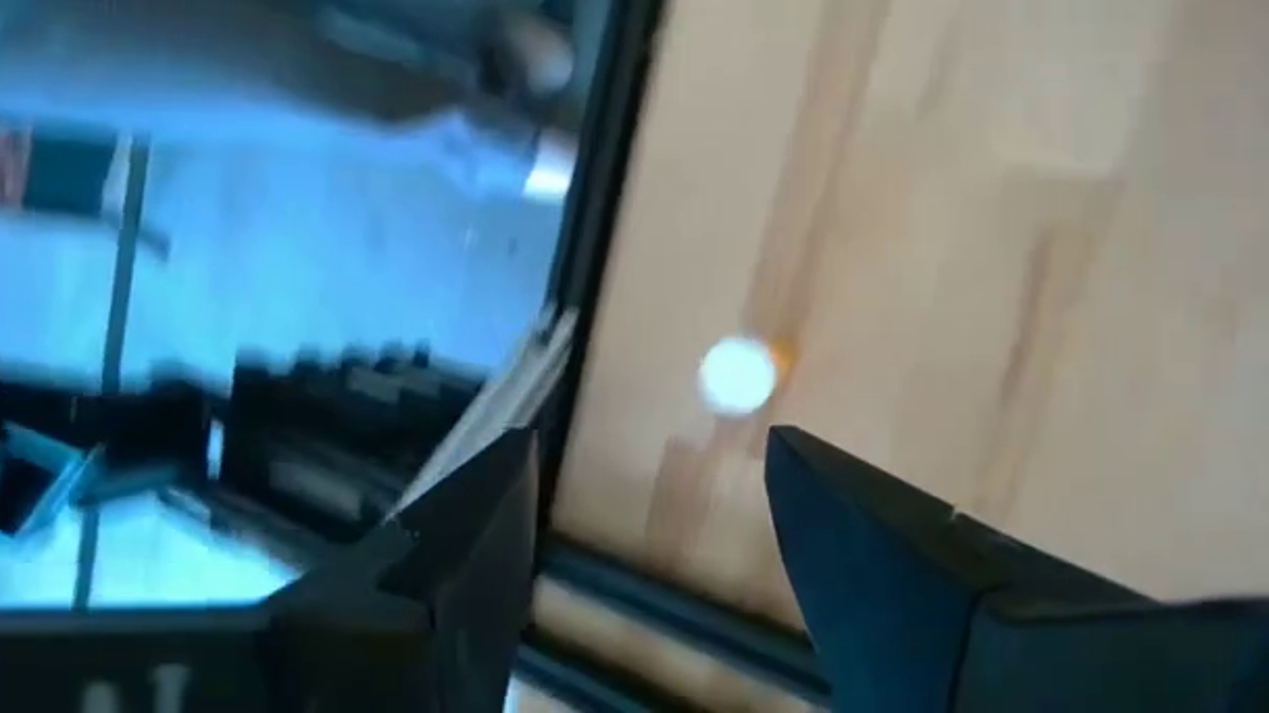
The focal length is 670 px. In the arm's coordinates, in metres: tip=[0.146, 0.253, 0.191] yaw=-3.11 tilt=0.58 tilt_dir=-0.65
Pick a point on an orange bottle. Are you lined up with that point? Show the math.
Orange bottle: pixel (738, 372)
Spot straight below the gripper: (836, 374)
Error right in the picture ≈ -0.026 m
Error up in the picture ≈ 0.004 m
Picture right, in the arm's axes = (cos(yaw), sin(yaw)) = (cos(-3.11), sin(-3.11)) = (-1.000, -0.032)
Picture up, in the arm's axes = (-sin(yaw), cos(yaw)) = (0.032, -1.000)
Move = error right × picture right + error up × picture up = -0.026 × (-1.000, -0.032) + 0.004 × (0.032, -1.000) = (0.026, -0.003) m
New position = tip + move = (0.146, 0.253) + (0.026, -0.003) = (0.172, 0.250) m
Length of the move = √(0.026² + (-0.003)²) = 0.026 m
Lined up (within 0.02 m)? 0.026 ≥ 0.02, so no
